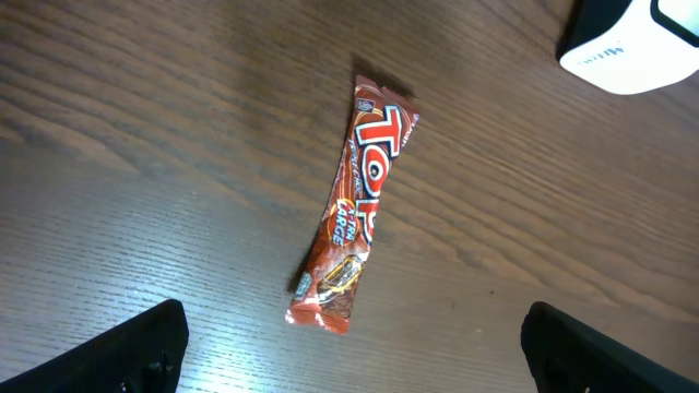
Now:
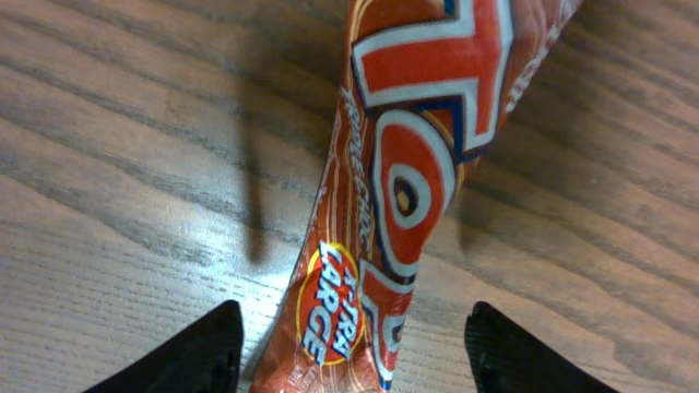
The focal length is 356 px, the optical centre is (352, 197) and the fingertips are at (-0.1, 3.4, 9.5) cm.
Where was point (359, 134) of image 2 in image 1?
[356, 154]
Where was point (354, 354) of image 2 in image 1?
[355, 238]
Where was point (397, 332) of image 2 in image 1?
[374, 219]
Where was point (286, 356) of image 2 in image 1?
[324, 248]
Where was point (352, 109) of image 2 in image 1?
[352, 146]
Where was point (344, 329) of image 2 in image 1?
[350, 230]
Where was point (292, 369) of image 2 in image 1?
[328, 251]
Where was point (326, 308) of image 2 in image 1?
[340, 225]
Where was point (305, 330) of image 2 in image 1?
[333, 235]
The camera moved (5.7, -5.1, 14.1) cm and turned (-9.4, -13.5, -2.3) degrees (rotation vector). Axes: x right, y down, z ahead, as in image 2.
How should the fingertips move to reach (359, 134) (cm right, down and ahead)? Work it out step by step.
In image 1: (356, 154)
Lens distortion: small
Without the rotation = (356, 154) rotated by (9.4, 13.5, 2.3) degrees = (447, 92)
Shift in x = 447 - 359 = 88 px
Pixels from centre = 447 - 352 = 95 px
Depth = (focal length × move right - pixels from centre × move ahead) / shift = (356 × 5.7 - 95 × 14.1) / 88 = (2029.2 - 1339.5) / 88 = 689.7 / 88 = 7.8 cm
Right of the camera = (x - centre x) × depth / focal length = (359 - 352) × 7.8 / 356 = 0.2 cm
Down from the camera = (y - centre y) × depth / focal length = (134 - 197) × 7.8 / 356 = -1.4 cm
Offset = (right, down, depth) - fingertips = (0.2, -1.4, 7.8) - (-0.1, 3.4, 9.5) = (0.3, -4.8, -1.7) cm
Between the fingers? no
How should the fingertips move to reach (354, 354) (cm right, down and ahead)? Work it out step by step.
In image 1: (355, 238)
Lens distortion: small
Without the rotation = (355, 238) rotated by (9.4, 13.5, 2.3) degrees = (440, 181)
Shift in y = 181 - 354 = -173 px
Pixels from centre = 181 - 197 = -16 px
Depth = (focal length × move down - pixels from centre × move ahead) / shift = (356 × (-5.1) - (-16) × 14.1) / (-173) = (-1815.6 - (-225.6)) / (-173) = -1590 / (-173) = 9.2 cm
Right of the camera = (x - centre x) × depth / focal length = (354 - 352) × 9.2 / 356 = 0.1 cm
Down from the camera = (y - centre y) × depth / focal length = (354 - 197) × 9.2 / 356 = 4.1 cm
Offset = (right, down, depth) - fingertips = (0.1, 4.1, 9.2) - (-0.1, 3.4, 9.5) = (0.2, 0.7, -0.3) cm
Between the fingers? yes
